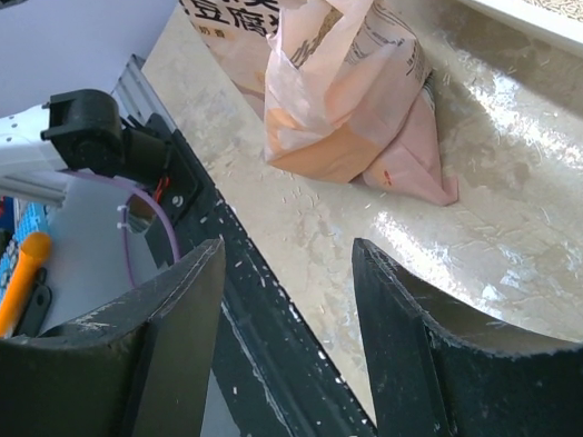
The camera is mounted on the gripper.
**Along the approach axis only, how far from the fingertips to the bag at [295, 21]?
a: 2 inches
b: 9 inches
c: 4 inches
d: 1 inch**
c: 4 inches

